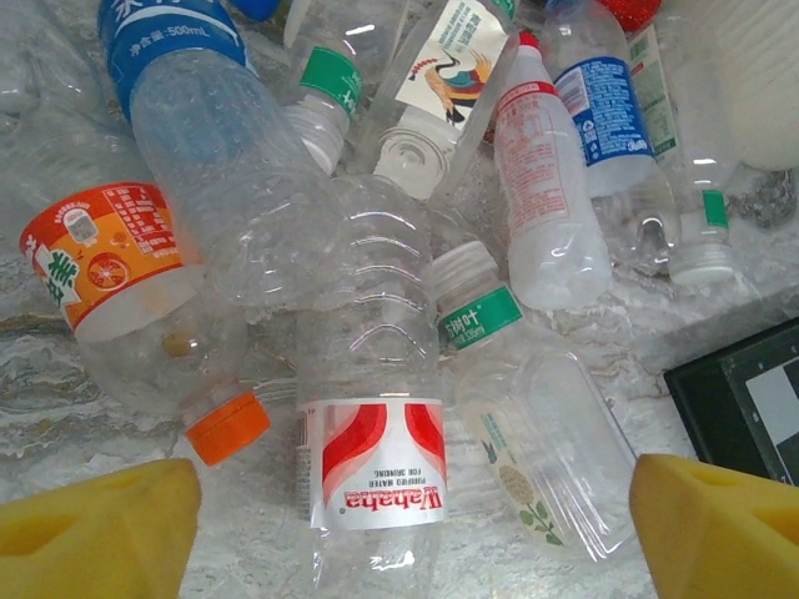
When the orange label at (104,240) is pulled away from the red-and-white label at (376,462), which side of the orange label at (104,240) goes last, right or left?
right

If the image were flipped only top to bottom, which side of the red-and-white label at (376,462) would the orange label at (104,240) be on, right or left?
left

